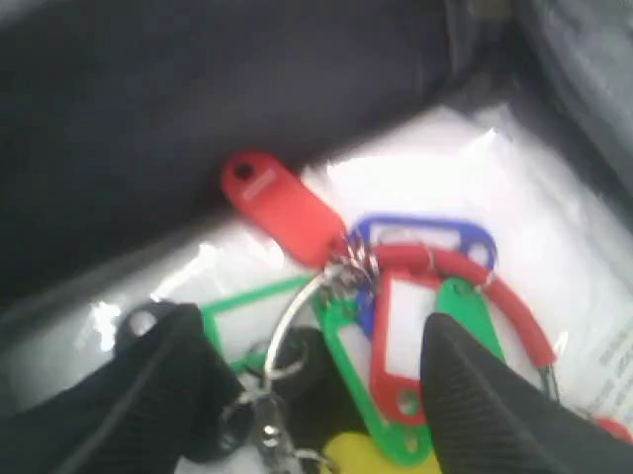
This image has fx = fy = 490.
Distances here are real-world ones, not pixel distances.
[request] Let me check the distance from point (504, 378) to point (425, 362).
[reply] 0.029 meters
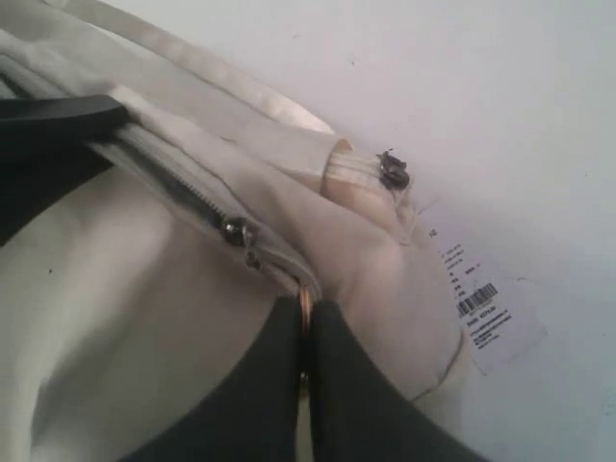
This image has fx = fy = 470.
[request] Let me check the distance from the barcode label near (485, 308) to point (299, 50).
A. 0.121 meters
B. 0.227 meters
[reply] B.
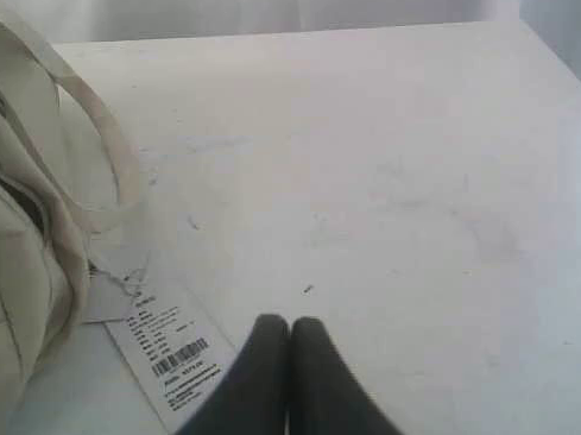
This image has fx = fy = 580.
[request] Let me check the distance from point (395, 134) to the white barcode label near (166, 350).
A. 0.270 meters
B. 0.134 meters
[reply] A.
